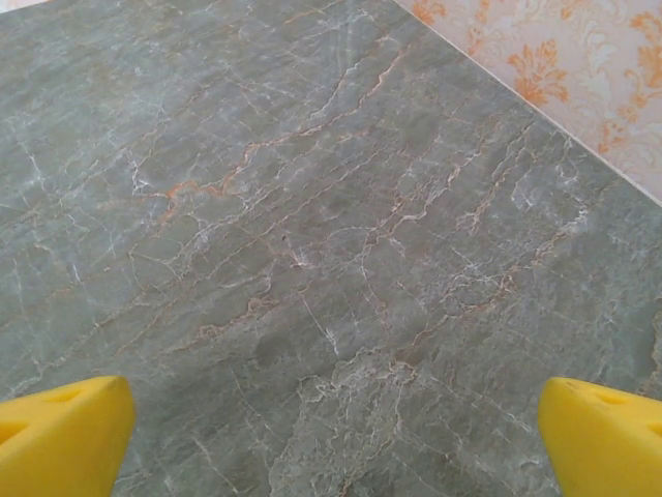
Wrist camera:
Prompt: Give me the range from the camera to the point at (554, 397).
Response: 3.5 in.

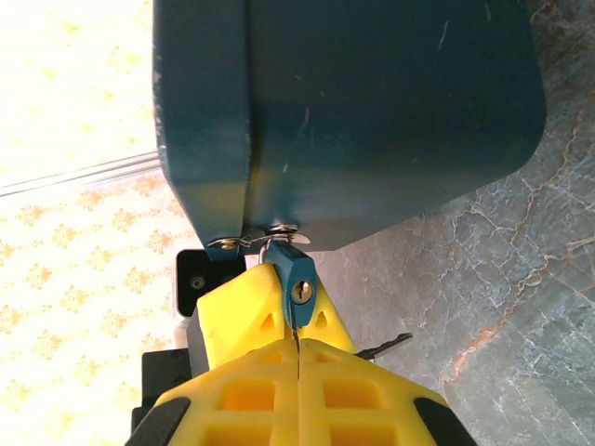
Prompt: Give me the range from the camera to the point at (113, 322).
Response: 28.6 in.

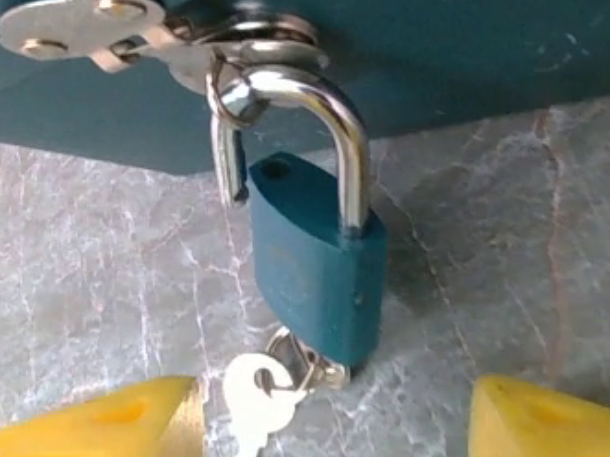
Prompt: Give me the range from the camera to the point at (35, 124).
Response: 4.8 in.

